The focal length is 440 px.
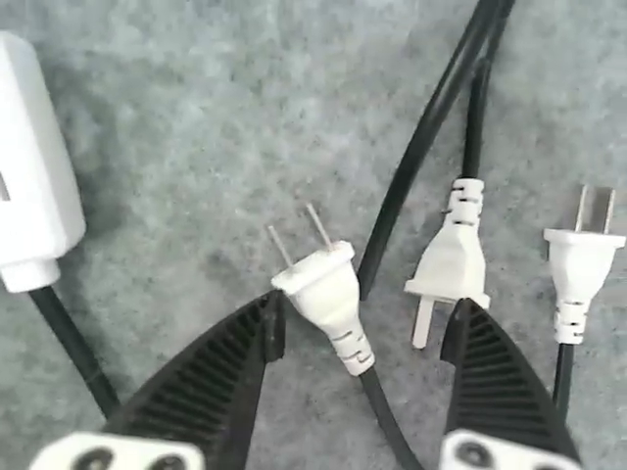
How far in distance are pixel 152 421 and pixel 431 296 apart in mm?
89

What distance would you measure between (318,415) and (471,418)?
0.231ft

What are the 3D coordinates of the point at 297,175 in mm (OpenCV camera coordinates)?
(-7, -18, 130)

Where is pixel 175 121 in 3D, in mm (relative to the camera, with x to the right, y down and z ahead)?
(-40, -31, 120)

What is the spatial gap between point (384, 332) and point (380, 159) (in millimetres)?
56

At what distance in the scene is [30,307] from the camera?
11.8 cm

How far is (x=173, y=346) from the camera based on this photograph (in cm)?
12.8

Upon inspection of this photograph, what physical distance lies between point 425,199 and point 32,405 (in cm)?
12.9

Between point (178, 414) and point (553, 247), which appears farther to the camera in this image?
point (553, 247)

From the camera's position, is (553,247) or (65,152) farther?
(553,247)

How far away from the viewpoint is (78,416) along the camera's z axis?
0.408 feet

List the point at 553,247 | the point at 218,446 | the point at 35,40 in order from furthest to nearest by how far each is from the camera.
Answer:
the point at 553,247, the point at 35,40, the point at 218,446

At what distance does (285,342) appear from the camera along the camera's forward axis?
0.412 feet

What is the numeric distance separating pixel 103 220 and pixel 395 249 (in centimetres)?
8.6

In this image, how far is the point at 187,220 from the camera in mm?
124

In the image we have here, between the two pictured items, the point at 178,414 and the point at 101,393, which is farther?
the point at 101,393

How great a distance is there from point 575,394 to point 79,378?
172 millimetres

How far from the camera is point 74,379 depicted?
0.123 metres

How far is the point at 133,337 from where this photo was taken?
0.410ft

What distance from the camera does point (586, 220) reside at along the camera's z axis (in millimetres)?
156

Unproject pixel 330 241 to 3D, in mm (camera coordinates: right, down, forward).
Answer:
(2, 2, 135)

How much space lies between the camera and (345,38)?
0.128 m

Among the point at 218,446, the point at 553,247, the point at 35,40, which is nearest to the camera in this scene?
the point at 218,446
